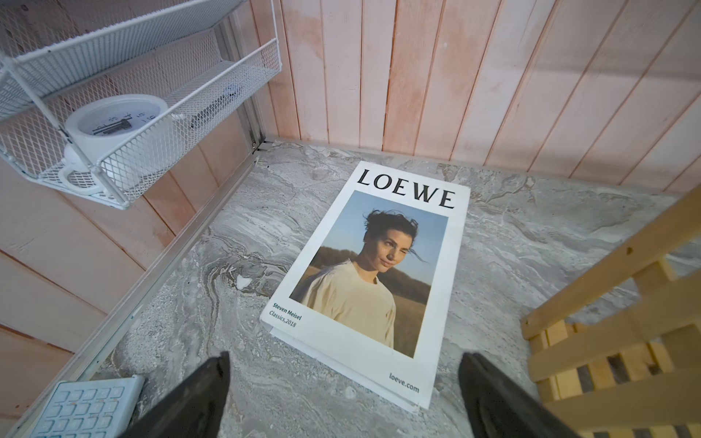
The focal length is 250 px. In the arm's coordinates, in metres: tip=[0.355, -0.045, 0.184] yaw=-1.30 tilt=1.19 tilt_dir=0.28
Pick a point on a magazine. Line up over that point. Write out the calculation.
Magazine: pixel (371, 280)
Going straight down, the gripper lands at: (349, 416)
Gap right in the image ≈ 0.026 m
Gap up in the image ≈ 0.107 m
Image right, in the arm's axes = (cos(yaw), sin(yaw)) = (cos(-1.30), sin(-1.30)) = (0.267, -0.964)
Image up, in the arm's axes = (-sin(yaw), cos(yaw)) = (0.964, 0.267)
Move = gap right × image right + gap up × image up = 0.026 × (0.267, -0.964) + 0.107 × (0.964, 0.267) = (0.110, 0.004) m
Goal = tip + move = (0.355, -0.045) + (0.110, 0.004) = (0.465, -0.041) m
Length of the move = √(0.110² + 0.004²) = 0.110 m
Lined up before the move (within 0.02 m)? 0.110 ≥ 0.02, so no
